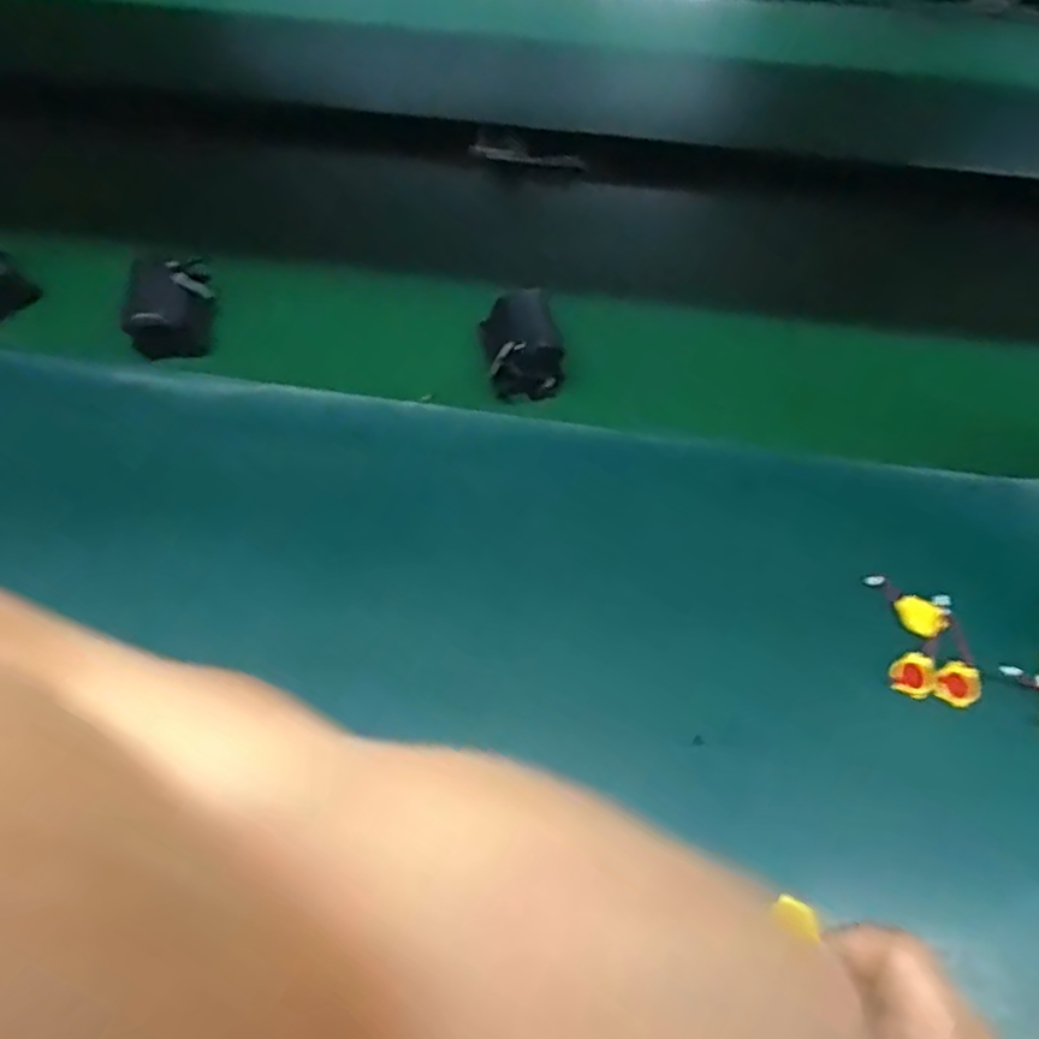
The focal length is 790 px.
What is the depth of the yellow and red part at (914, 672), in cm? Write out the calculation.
Edges: (914, 651), (914, 700)
Physical size ≈ 2.7 cm
Size in the image = 700 - 651 = 49 px
Distance from the camera = focal length × physical size / size in the image = 790 × 2.7 / 49 = 43.5 cm
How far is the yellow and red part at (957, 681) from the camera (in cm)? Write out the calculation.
Edges: (934, 684), (981, 684)
Physical size ≈ 2.6 cm
Size in the image = 981 - 934 = 47 px
Distance from the camera = focal length × physical size / size in the image = 790 × 2.6 / 47 = 43.7 cm
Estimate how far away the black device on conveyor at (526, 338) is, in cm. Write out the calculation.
Edges: (532, 288), (533, 401)
Physical size ≈ 7.8 cm
Size in the image = √((533 - 532)² + (401 - 288)²) = 113 px
Distance from the camera = focal length × physical size / size in the image = 790 × 7.8 / 113 = 54.5 cm
